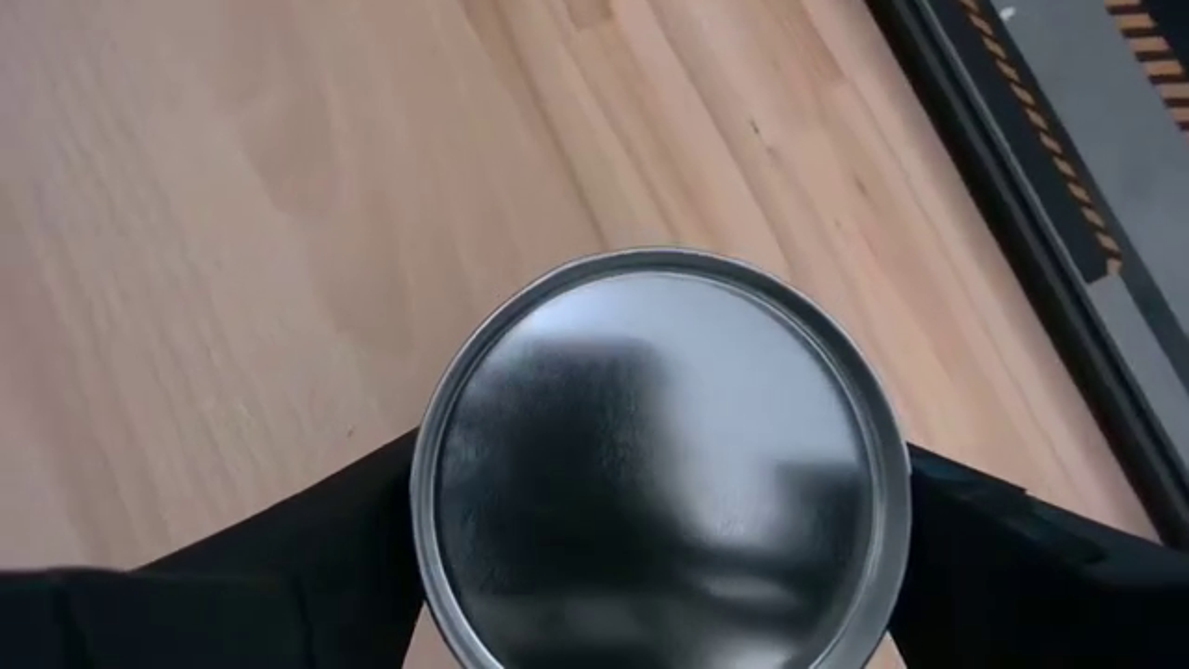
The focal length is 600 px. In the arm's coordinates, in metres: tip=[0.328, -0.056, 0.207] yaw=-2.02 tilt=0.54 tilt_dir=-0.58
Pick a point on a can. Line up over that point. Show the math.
Can: at (662, 463)
Spot straight below the gripper: (646, 441)
Error right in the picture ≈ -0.002 m
Error up in the picture ≈ -0.003 m
Picture right, in the arm's axes = (cos(yaw), sin(yaw)) = (cos(-2.02), sin(-2.02)) = (-0.434, -0.901)
Picture up, in the arm's axes = (-sin(yaw), cos(yaw)) = (0.901, -0.434)
Move = error right × picture right + error up × picture up = -0.002 × (-0.434, -0.901) + (-0.003) × (0.901, -0.434) = (-0.002, 0.003) m
New position = tip + move = (0.328, -0.056) + (-0.002, 0.003) = (0.326, -0.053) m
Length of the move = √((-0.002)² + 0.003²) = 0.004 m
Lined up to begin with (within 0.02 m)? 0.004 < 0.02, so yes
